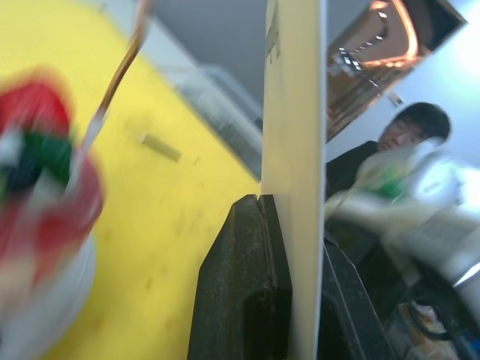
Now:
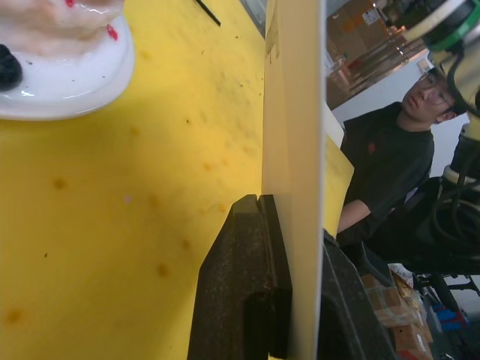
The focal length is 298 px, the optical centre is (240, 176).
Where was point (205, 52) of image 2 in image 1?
[164, 199]
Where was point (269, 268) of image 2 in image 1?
on the gripper
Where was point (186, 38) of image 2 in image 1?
[144, 196]
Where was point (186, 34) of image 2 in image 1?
[144, 191]
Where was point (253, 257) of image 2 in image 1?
on the gripper
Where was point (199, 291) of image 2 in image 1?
on the gripper
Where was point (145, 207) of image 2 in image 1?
out of view
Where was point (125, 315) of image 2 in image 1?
out of view
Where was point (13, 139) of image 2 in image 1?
out of view
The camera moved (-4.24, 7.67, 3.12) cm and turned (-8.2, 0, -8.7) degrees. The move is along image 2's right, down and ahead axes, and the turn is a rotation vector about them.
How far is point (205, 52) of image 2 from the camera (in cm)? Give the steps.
Same point in image 1: (164, 199)
Lens distortion: small
Without the rotation = (164, 199) rotated by (8.2, 0, 8.7) degrees = (164, 145)
Shift in y = 145 − 52 = 93 px
Pixels from centre = 145 − 176 = -31 px
Depth = (focal length × move down − pixels from centre × move ahead) ÷ shift = (298 × 7.67 − (-31) × 3.12) ÷ 93 = (2285.66 − (-96.72)) ÷ 93 = 2382.38 ÷ 93 = 25.6 cm
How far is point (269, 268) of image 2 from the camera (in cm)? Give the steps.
Same point in image 1: it moves with the camera, so can't triangulate
Depth ≈ 6.1 cm
